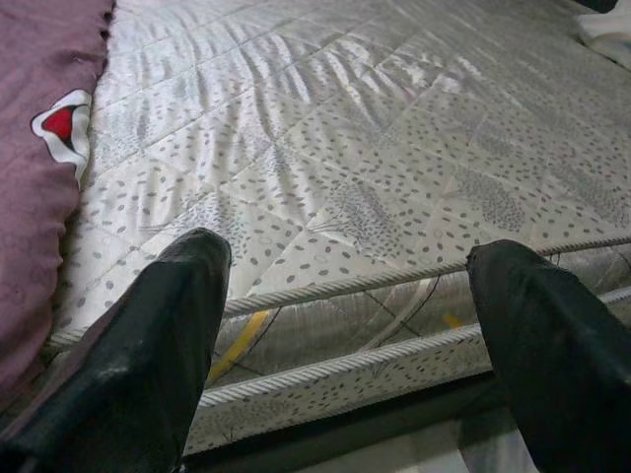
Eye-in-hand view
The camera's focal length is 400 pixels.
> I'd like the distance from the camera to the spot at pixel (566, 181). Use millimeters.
Approximately 500 millimeters.
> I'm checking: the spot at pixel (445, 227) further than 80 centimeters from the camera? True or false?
False.
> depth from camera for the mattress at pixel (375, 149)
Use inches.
That's 19.0 inches.
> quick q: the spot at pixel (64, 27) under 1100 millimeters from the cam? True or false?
True.
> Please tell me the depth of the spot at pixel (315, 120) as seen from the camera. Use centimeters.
The camera is 50.9 centimeters from the spot at pixel (315, 120).
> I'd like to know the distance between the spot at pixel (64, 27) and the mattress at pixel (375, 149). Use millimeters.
I get 453 millimeters.
